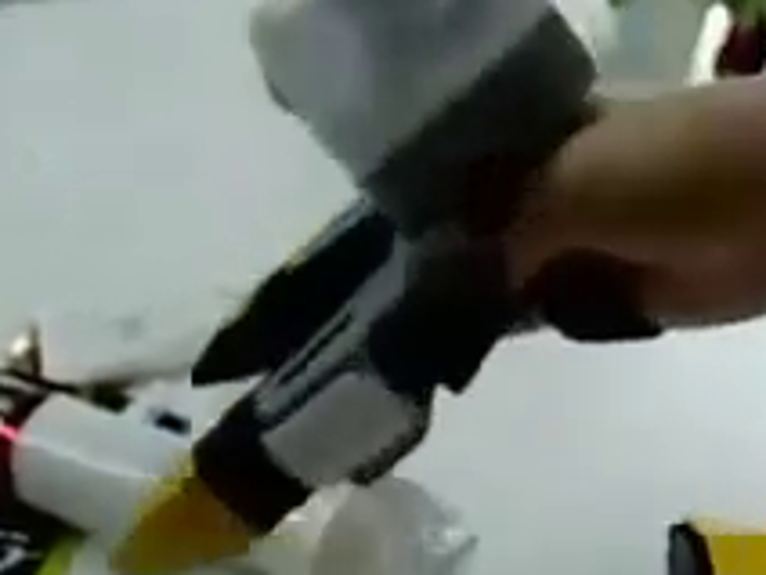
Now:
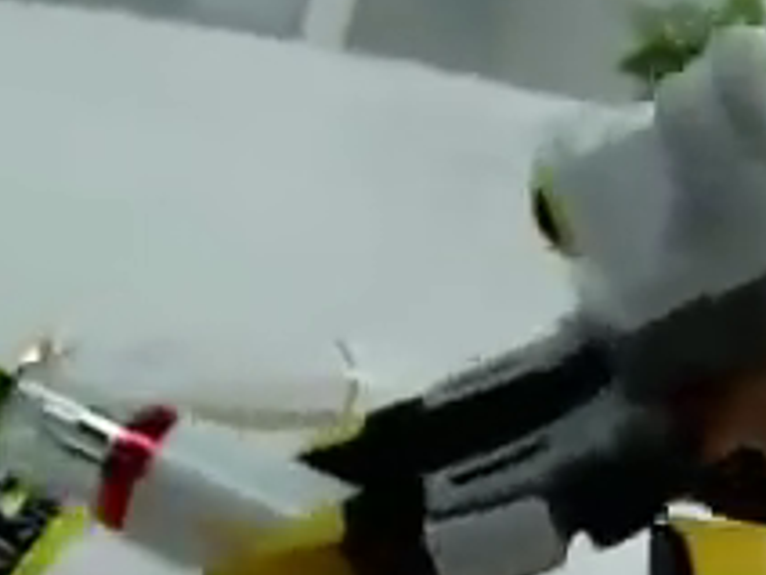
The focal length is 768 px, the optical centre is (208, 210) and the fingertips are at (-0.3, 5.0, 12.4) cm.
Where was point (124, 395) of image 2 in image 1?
[108, 369]
